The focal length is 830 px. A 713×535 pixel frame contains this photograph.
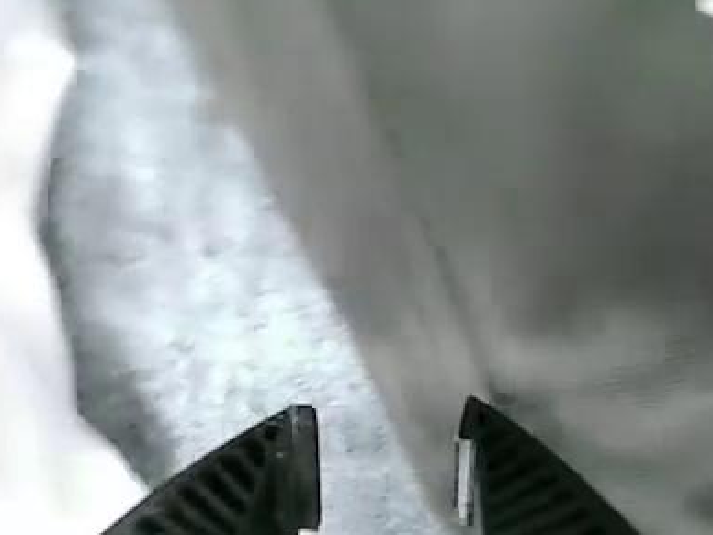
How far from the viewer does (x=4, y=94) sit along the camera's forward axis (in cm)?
13.1

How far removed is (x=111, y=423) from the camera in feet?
0.525

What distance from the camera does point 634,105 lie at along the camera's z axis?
0.451 ft

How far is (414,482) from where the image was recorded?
168mm

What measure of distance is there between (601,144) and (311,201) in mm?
49

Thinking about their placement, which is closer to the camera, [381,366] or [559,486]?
[559,486]

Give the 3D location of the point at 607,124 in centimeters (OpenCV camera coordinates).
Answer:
(4.1, -2.3, 13.9)

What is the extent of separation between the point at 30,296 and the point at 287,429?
57 millimetres

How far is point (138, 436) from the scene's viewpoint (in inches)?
6.35

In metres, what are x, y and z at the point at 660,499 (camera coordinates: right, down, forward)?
(0.059, 0.045, 0.163)

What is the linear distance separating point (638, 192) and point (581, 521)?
6.6cm

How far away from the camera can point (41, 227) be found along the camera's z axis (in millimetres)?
144

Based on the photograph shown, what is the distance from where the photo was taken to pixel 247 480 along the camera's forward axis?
0.113m

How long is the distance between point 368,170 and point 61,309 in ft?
0.200

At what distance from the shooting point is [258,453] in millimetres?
118

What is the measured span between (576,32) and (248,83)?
0.052 meters

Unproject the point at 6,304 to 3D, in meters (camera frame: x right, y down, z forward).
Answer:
(-0.061, 0.006, 0.146)

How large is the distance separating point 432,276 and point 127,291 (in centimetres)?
5.5

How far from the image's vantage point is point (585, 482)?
10.4 cm

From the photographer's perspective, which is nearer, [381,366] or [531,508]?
[531,508]

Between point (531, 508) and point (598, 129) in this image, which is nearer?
point (531, 508)
